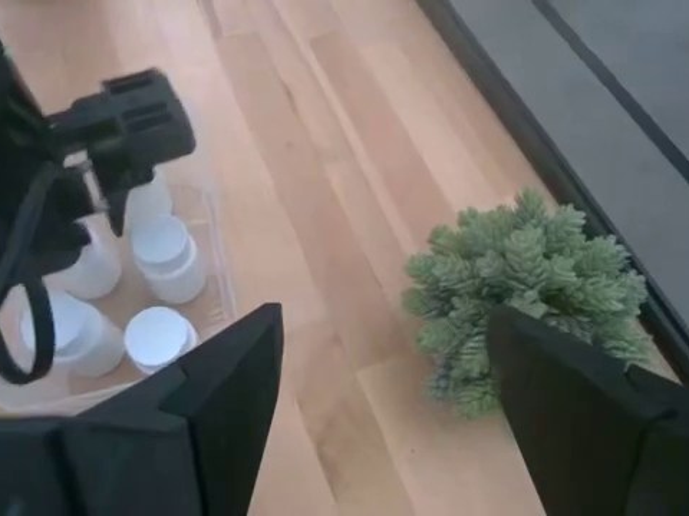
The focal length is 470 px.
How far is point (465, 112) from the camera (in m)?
0.472
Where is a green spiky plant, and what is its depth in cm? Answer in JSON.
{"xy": [517, 258], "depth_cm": 24.6}
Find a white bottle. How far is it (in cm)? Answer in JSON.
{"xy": [165, 252], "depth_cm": 30.6}
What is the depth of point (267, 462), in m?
0.319
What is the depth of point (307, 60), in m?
0.482
